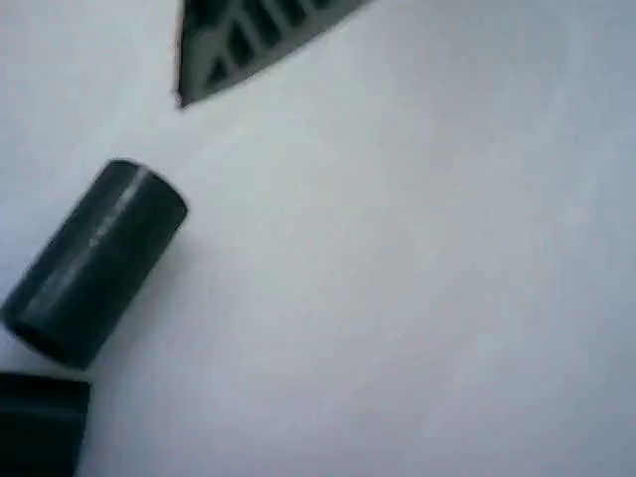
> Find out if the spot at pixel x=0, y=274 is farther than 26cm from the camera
no
